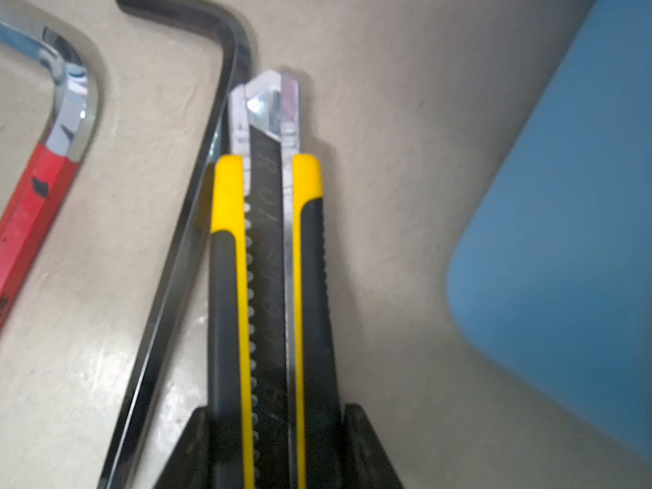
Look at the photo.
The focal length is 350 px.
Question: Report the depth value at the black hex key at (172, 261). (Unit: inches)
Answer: around 3.9 in

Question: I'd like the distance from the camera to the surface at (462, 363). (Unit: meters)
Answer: around 0.107 m

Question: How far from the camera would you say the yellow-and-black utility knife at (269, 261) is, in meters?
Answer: around 0.089 m

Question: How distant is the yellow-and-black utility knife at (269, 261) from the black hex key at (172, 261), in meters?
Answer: around 0.033 m

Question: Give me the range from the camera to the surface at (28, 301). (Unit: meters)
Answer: around 0.097 m

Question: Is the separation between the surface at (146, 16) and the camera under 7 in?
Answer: yes

